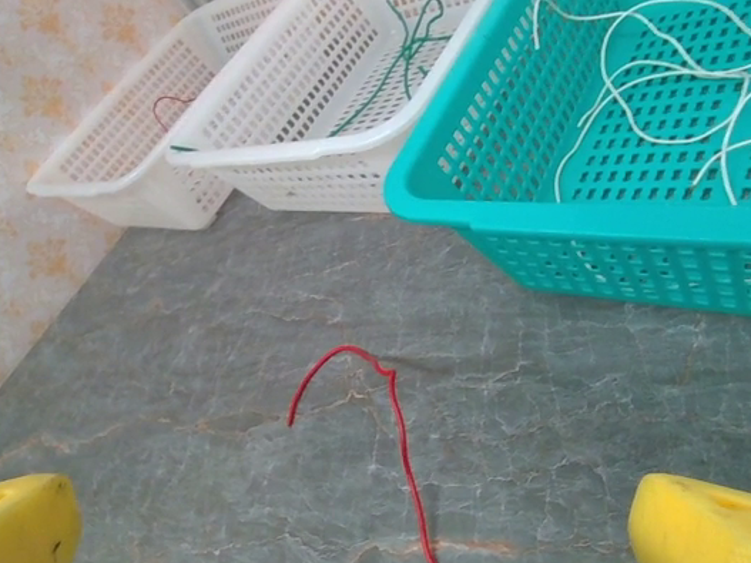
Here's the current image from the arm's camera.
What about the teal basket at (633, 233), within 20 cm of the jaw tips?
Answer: Yes
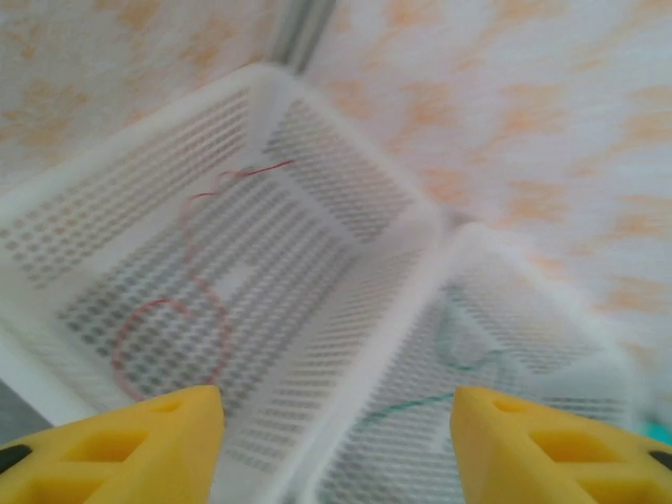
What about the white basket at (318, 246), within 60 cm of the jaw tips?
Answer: Yes
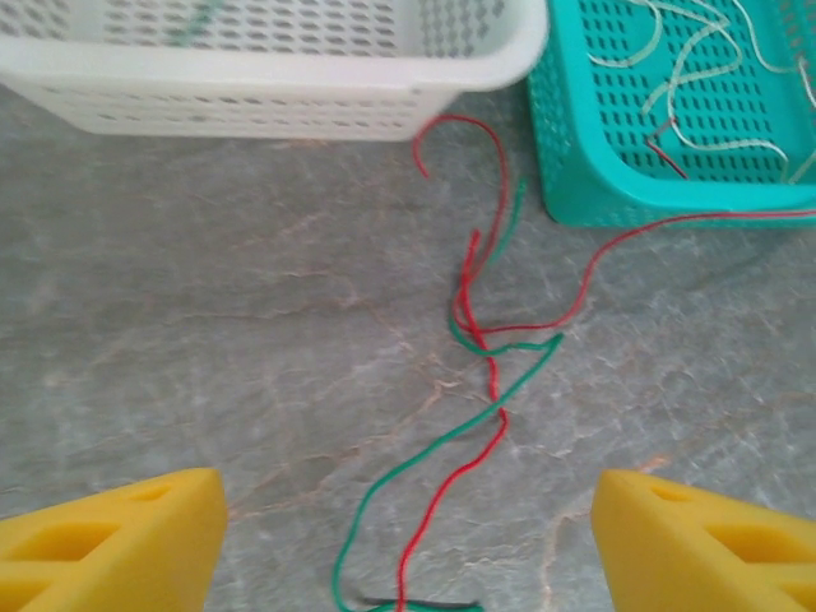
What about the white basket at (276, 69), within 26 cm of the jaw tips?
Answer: Yes
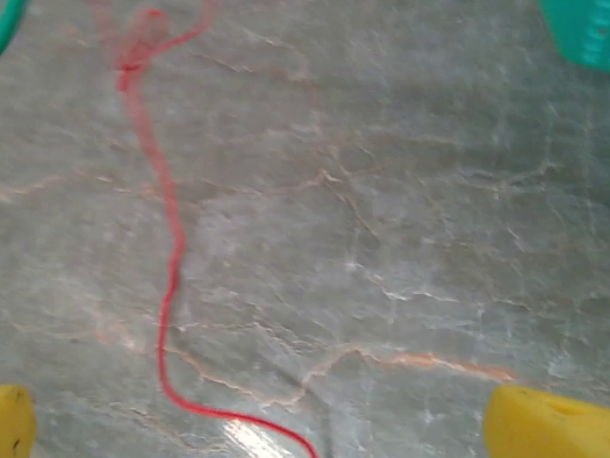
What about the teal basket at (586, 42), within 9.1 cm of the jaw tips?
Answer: No
